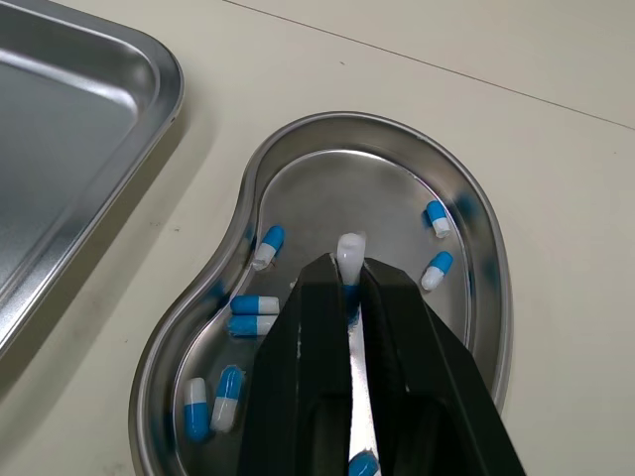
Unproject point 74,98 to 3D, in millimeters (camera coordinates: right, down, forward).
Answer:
(-125, -74, 196)

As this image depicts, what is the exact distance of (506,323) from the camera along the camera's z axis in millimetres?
145

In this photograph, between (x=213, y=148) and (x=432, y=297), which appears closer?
(x=432, y=297)

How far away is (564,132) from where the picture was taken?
227 mm

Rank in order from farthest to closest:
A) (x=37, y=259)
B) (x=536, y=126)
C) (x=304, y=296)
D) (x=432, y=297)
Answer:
(x=536, y=126) → (x=432, y=297) → (x=37, y=259) → (x=304, y=296)

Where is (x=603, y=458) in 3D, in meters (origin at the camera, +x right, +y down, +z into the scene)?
(0.105, 0.080, 0.141)

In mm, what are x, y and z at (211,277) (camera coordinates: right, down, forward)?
(-38, 13, 137)

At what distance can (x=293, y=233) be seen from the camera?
172 millimetres

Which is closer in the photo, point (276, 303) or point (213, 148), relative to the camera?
point (276, 303)

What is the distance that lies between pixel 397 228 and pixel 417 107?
86 mm

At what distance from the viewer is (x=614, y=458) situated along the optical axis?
141 mm

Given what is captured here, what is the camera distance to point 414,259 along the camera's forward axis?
17.4cm

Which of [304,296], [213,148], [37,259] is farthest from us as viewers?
[213,148]

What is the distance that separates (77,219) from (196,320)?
0.189ft

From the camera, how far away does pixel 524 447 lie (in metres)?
0.139

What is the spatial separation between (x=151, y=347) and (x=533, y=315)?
0.154m

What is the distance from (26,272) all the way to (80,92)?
0.113m

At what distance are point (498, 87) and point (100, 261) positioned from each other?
242mm

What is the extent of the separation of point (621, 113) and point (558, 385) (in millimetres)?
191

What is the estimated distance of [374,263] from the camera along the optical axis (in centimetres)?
9.6

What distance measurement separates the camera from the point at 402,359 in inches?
2.46

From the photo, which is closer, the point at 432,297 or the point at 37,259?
the point at 37,259

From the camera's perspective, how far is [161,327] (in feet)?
0.413
